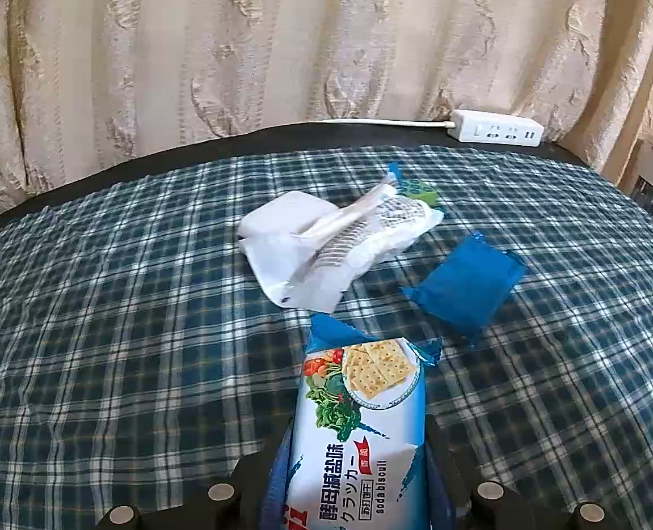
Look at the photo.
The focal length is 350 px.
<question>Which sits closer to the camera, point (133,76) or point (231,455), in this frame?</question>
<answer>point (231,455)</answer>
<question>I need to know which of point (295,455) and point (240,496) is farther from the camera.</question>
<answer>point (295,455)</answer>
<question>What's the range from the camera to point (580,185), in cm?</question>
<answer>roughly 40.6 centimetres</answer>
